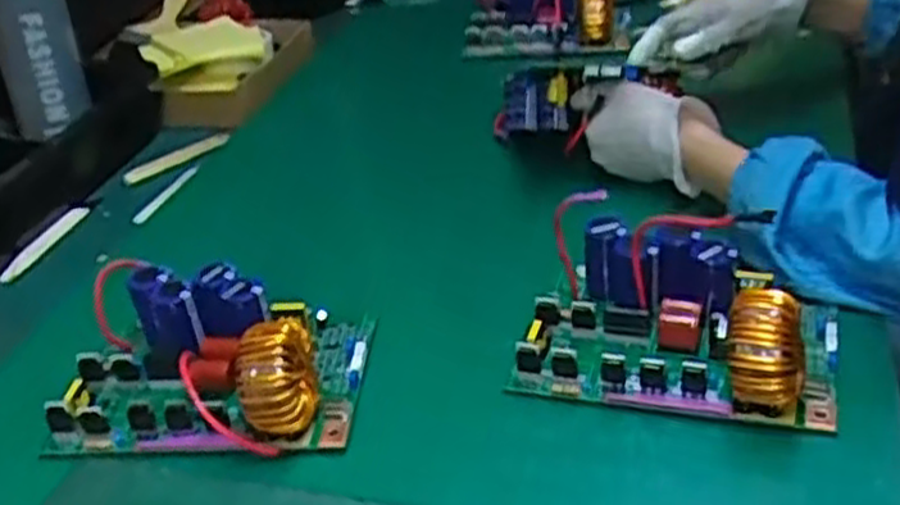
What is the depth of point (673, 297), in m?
0.570
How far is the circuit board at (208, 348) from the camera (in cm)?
61.9
